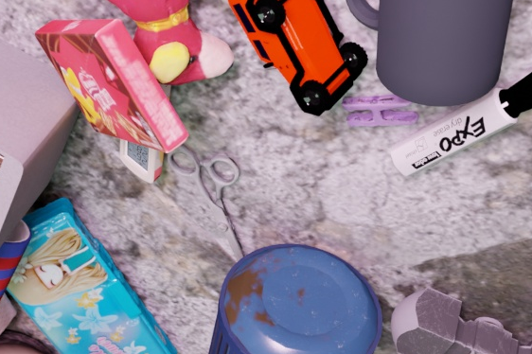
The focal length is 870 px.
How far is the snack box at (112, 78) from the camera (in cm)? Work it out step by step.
Endpoints: (83, 19), (166, 153)
True span ≈ 10.7 cm
Apparent span = √((166 - 83)² + (153 - 19)²) = 158 px
Distance = focal length × true span / apparent span = 870 × 10.7 / 158 = 58.9 cm
